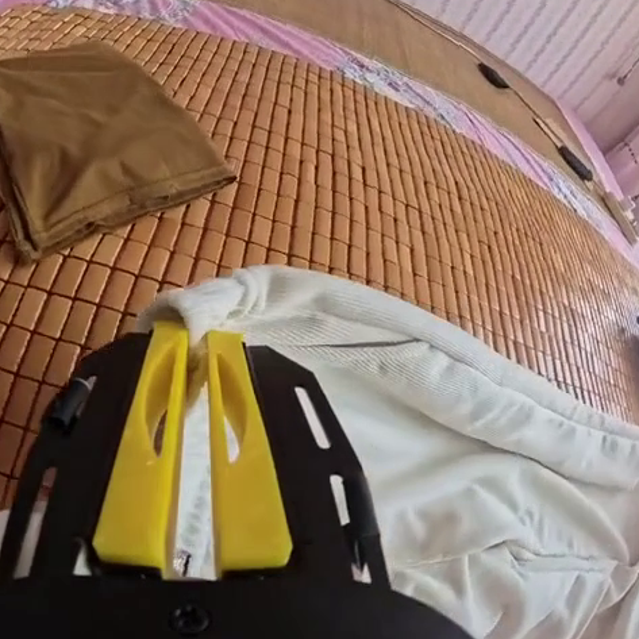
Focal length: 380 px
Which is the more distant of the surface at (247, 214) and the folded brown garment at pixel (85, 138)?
The surface at (247, 214).
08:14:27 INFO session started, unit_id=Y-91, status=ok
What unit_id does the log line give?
The log line gives the unit_id as Y-91.
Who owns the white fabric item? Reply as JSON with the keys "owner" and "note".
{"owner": null, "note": "The photo does not show who owns the white fabric item."}
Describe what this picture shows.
A black gripper with yellow fingertips holds the edge of a white fabric item over a brown tiled mat, with a folded brown cloth nearby and a pink patterned border behind.
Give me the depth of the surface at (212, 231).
387 mm.
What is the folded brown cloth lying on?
The folded brown cloth is lying on a mat made of small brown tiles.
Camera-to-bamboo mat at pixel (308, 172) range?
496 mm.
